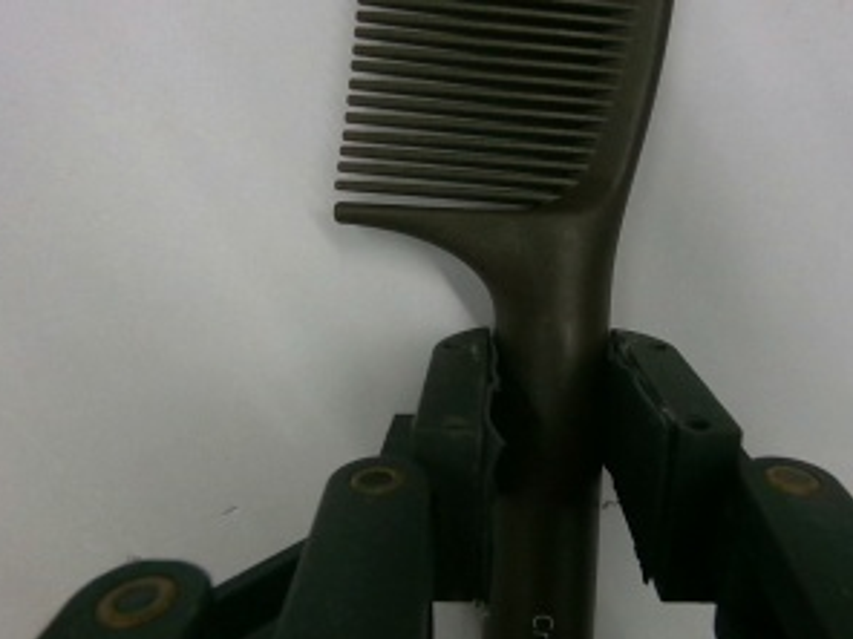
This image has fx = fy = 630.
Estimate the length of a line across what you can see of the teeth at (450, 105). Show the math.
True size ≈ 4.0 cm
Endpoints: (347, 105), (612, 105)
Size in pixels = 612 - 347 = 265 px
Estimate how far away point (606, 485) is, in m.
0.099
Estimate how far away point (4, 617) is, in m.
0.100
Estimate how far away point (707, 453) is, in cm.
6.9
